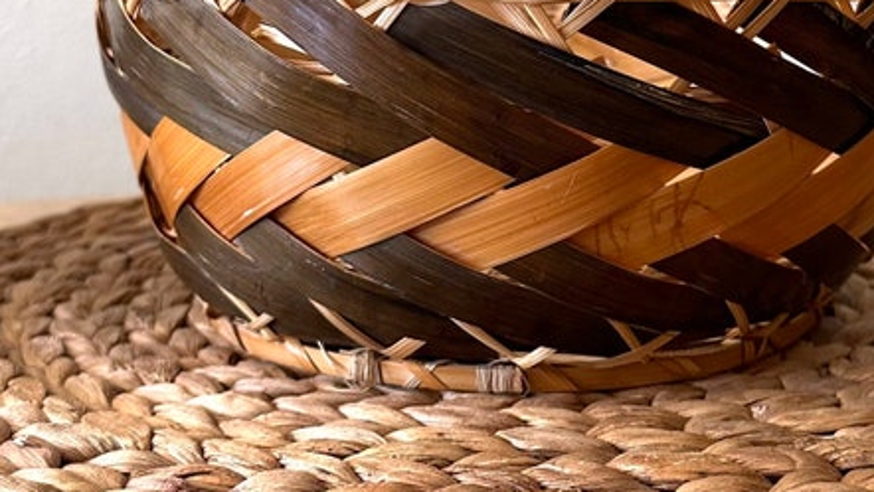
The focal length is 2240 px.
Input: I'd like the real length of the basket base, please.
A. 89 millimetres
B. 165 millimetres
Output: B. 165 millimetres
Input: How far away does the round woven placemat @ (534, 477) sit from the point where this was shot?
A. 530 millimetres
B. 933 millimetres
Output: A. 530 millimetres
